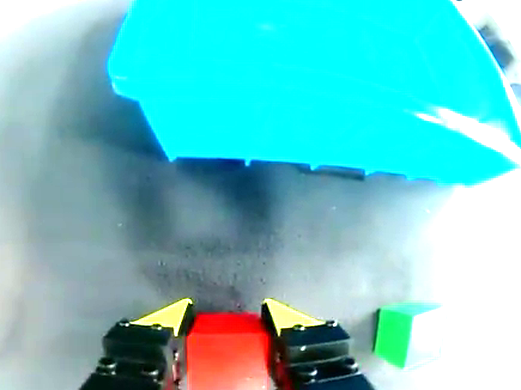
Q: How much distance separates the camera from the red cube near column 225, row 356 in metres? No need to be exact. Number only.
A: 0.08
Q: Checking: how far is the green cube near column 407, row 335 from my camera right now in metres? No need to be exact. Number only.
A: 0.09
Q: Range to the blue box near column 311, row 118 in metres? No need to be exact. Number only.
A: 0.08
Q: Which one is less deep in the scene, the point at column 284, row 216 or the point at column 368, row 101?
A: point at column 368, row 101
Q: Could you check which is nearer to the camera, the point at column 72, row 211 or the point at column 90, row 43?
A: point at column 72, row 211
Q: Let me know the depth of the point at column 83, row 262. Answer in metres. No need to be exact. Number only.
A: 0.10
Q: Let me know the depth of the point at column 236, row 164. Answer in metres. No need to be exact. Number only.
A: 0.13
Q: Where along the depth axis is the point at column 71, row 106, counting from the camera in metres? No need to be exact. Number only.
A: 0.12
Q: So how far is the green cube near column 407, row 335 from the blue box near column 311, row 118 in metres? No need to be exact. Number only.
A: 0.11
